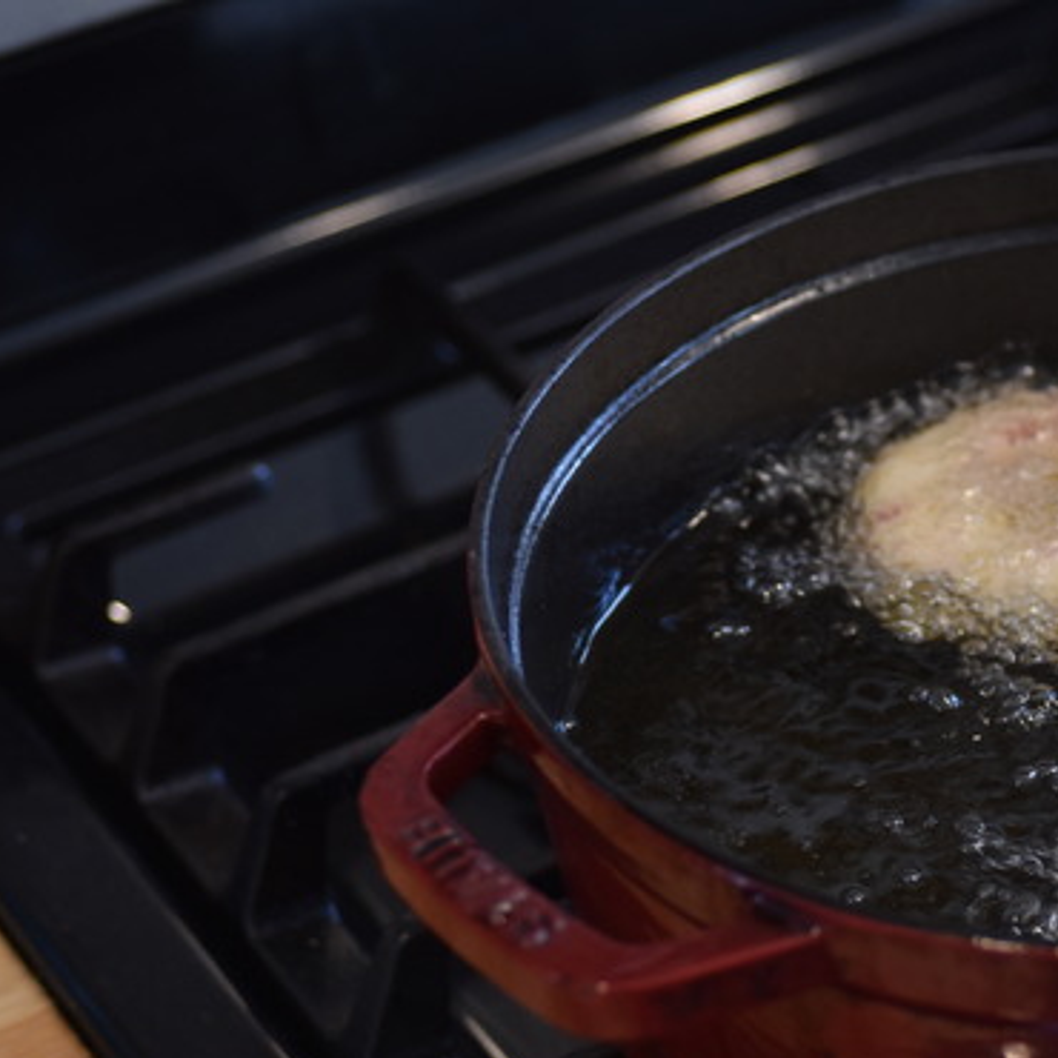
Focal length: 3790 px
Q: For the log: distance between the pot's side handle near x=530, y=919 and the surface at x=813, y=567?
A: Estimated: 17.7cm.
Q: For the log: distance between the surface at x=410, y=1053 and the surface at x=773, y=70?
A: Estimated: 32.6cm.
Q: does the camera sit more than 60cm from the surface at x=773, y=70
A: yep
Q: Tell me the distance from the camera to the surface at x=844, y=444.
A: Estimated at 77.3cm.
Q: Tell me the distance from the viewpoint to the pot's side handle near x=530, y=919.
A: About 58.5cm from the camera.
